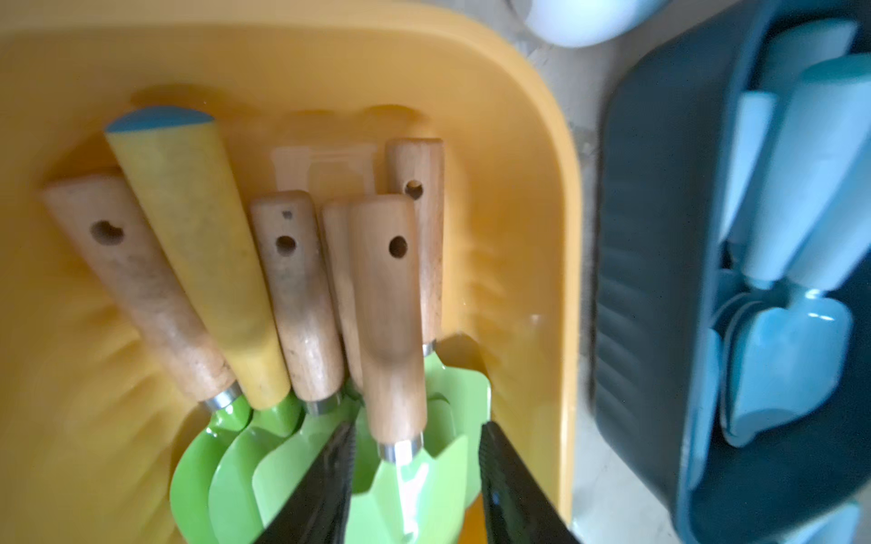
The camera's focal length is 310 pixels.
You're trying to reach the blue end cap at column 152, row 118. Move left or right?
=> The answer is left.
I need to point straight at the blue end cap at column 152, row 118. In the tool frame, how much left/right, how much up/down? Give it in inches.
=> It's 2.8 in left and 3.3 in up.
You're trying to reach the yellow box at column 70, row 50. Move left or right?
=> The answer is left.
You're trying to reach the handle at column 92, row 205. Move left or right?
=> The answer is left.
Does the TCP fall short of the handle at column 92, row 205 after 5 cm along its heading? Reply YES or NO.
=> NO
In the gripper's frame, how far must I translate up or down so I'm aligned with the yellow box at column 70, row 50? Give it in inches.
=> The gripper should go 3.8 in up.
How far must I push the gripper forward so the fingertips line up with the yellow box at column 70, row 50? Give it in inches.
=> Around 0.5 in forward.
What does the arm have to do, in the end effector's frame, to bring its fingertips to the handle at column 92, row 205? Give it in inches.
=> Go 3.6 in left, 2.5 in up and 0.8 in forward.
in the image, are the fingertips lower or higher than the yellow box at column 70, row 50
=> In the image, the fingertips appear lower than the yellow box at column 70, row 50.
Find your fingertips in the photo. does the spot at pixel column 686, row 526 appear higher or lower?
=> In the photo, the spot at pixel column 686, row 526 appears lower than the fingertips.
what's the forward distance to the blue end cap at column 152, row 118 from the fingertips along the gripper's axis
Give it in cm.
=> Looks like 2.6 cm.
